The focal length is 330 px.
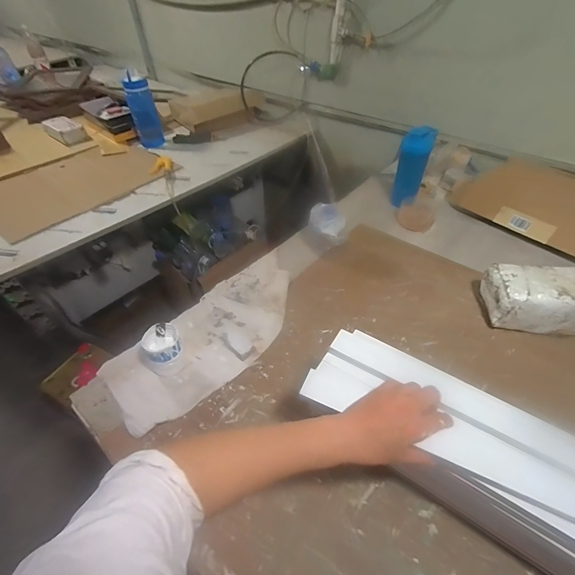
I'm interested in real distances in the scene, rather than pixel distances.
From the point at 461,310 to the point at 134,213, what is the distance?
3.482 feet

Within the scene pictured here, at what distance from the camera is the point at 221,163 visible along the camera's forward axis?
1.334 metres

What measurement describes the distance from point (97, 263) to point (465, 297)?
1.402 metres

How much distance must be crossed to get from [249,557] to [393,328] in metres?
0.472

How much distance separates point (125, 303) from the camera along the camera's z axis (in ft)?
6.061

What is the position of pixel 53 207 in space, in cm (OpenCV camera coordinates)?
(-96.4, -33.0, 135.9)

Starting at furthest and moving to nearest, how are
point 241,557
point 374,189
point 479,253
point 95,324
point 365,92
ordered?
1. point 95,324
2. point 365,92
3. point 374,189
4. point 479,253
5. point 241,557

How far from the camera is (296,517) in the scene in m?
0.467

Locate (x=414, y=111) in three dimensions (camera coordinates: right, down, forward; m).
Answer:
(0.520, -0.723, 1.352)

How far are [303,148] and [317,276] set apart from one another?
1178 mm

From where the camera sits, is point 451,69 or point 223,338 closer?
point 223,338

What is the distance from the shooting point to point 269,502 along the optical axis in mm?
476

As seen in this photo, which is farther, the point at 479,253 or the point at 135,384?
the point at 479,253

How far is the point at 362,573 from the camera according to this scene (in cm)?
42.9

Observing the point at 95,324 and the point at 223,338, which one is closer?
the point at 223,338

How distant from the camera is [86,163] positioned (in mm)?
1425

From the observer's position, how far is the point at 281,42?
1.431 m

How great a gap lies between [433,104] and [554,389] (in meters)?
1.128

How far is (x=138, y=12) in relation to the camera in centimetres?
197.9

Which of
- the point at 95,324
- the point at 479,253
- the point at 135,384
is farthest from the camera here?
the point at 95,324

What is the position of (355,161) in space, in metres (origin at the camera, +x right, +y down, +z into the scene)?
(0.331, -0.611, 1.595)

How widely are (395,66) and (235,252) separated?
0.987m

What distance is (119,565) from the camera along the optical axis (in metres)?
0.208
